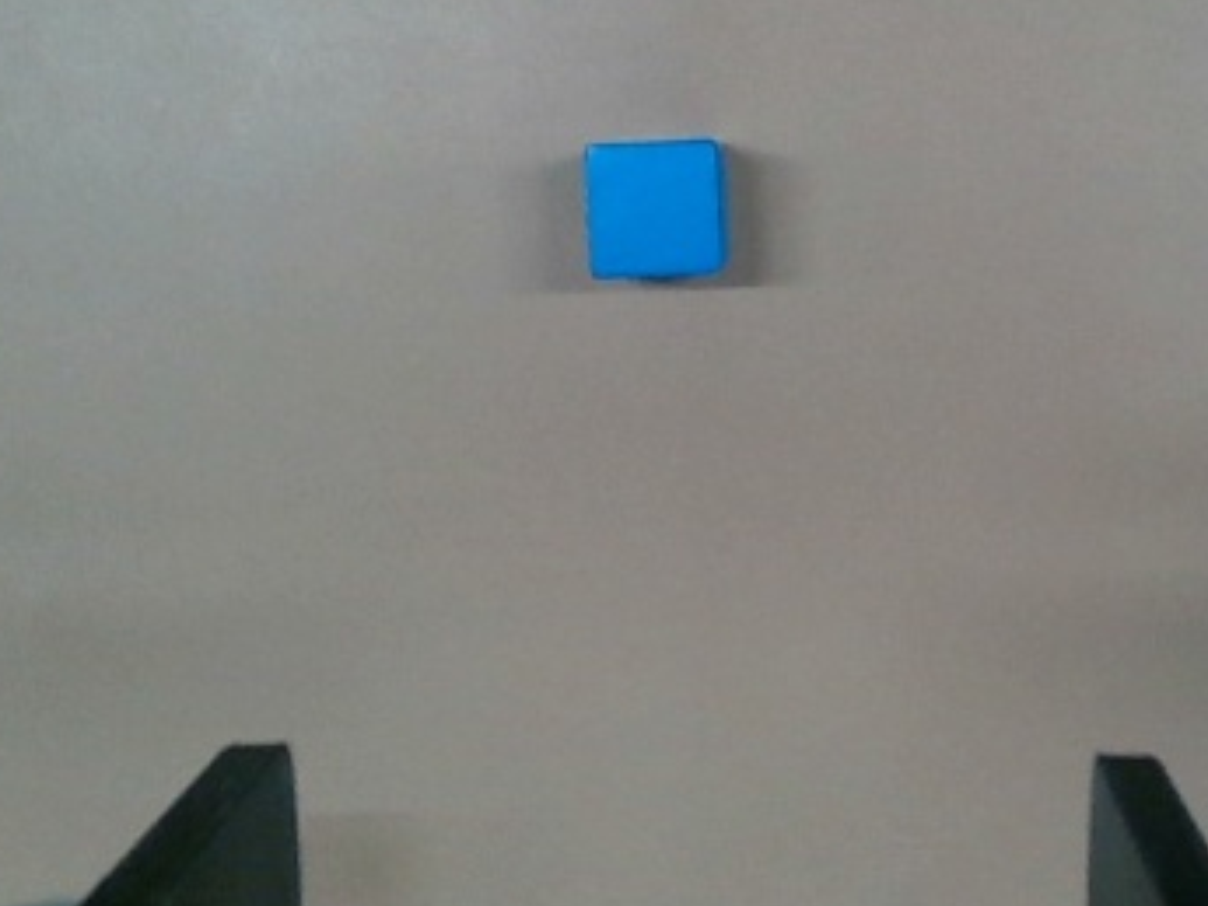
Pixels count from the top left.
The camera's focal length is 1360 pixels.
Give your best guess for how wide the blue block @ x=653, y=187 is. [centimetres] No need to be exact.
5 cm

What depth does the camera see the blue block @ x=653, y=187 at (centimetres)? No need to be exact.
49 cm

